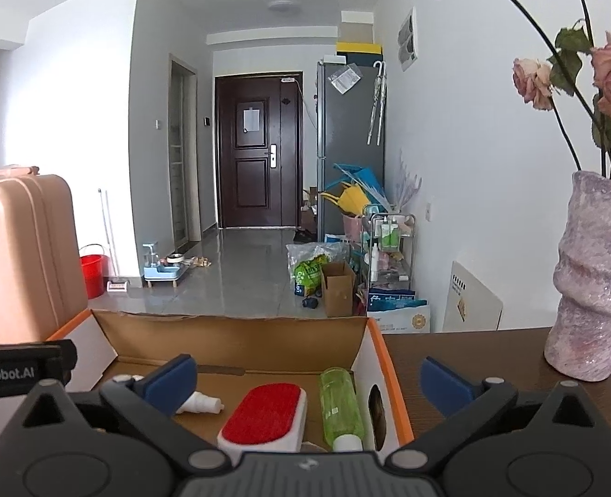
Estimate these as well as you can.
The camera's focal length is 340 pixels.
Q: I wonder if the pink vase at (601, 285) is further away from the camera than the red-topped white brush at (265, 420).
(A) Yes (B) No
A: (A) Yes
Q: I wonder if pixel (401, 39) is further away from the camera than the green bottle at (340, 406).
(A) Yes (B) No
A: (A) Yes
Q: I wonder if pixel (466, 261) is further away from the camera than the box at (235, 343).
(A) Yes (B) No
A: (A) Yes
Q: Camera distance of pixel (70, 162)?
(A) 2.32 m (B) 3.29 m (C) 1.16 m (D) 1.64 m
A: (A) 2.32 m
